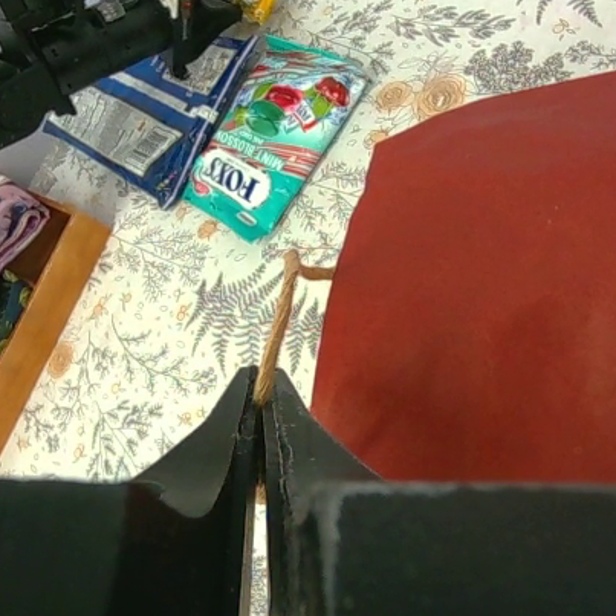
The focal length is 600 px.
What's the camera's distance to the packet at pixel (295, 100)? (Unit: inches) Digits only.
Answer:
19.8
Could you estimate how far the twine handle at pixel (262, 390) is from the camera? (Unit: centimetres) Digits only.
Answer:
12.3
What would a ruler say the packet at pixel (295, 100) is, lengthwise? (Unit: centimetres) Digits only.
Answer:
17.4
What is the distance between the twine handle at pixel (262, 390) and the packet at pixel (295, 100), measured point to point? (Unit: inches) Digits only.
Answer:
16.7
